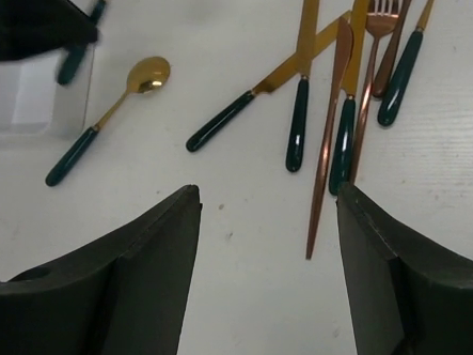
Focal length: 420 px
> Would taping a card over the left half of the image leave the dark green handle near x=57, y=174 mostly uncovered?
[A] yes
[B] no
[B]
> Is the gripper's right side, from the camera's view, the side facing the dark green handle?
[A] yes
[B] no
[B]
